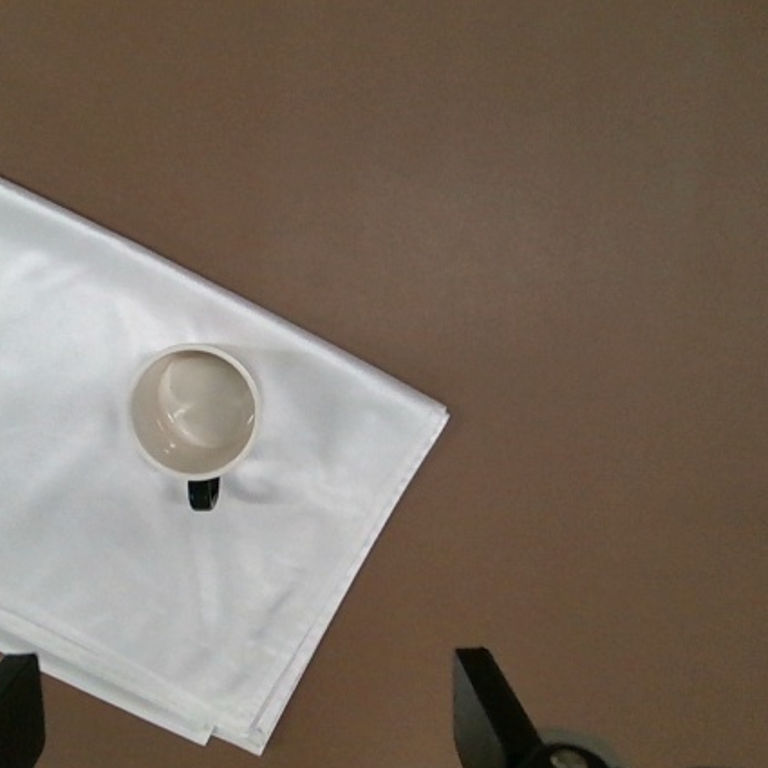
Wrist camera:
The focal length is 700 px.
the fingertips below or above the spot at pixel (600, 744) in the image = Above.
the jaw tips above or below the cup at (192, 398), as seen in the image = Below.
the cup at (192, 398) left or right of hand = Left.
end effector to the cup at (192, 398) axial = 0.410 m.
